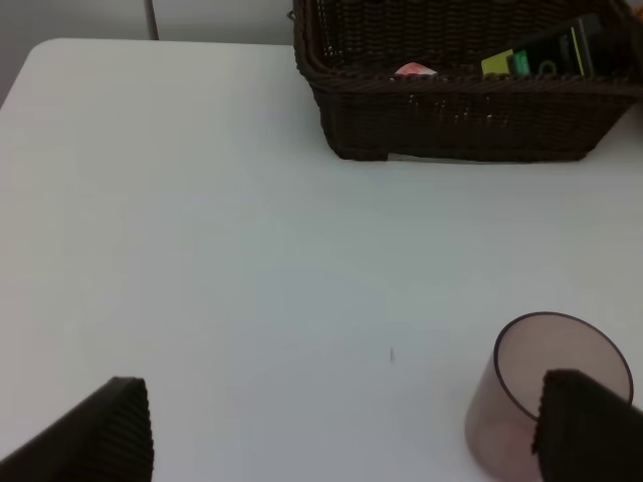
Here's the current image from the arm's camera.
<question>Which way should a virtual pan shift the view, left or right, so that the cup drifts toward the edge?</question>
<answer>Left.</answer>
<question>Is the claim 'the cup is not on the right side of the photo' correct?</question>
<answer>No.</answer>
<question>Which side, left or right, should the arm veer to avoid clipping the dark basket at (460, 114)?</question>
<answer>Left.</answer>
